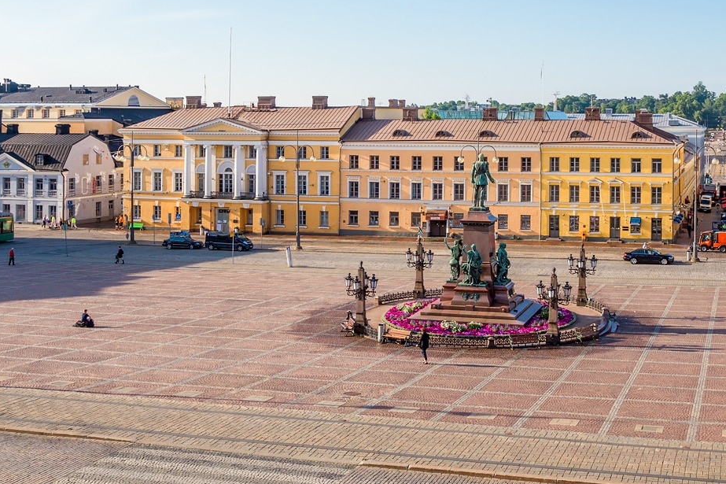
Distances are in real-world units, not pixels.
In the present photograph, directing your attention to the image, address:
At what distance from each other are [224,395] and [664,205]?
53459 mm

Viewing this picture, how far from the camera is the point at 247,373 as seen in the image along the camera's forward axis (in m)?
33.5

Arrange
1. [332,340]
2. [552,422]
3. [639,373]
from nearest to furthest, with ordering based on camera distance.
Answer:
1. [552,422]
2. [639,373]
3. [332,340]

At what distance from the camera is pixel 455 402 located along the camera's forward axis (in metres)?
29.4

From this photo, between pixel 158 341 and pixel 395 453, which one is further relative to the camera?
pixel 158 341

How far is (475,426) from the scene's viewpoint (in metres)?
26.5

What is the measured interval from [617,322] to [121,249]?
38507mm

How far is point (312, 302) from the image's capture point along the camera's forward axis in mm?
48937

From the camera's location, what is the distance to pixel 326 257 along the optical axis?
68947 millimetres

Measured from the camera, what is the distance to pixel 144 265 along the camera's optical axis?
217 feet

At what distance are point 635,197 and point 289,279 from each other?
3309 centimetres

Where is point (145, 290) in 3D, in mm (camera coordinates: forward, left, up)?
(54375, 12544, -2728)

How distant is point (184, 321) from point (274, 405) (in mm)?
15987

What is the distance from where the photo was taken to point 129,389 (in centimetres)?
3167

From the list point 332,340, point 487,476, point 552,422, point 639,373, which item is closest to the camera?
point 487,476

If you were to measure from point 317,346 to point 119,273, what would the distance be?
91.2 feet

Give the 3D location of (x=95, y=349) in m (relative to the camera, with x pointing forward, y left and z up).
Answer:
(38.04, 10.70, -4.26)

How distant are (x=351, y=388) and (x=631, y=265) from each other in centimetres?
3719

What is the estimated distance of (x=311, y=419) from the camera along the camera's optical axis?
27.5 meters

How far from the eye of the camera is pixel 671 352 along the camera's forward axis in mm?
35714

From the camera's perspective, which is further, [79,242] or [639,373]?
[79,242]

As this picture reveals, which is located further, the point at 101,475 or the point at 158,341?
the point at 158,341

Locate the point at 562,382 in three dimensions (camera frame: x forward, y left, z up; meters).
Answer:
(31.66, -7.11, -4.98)
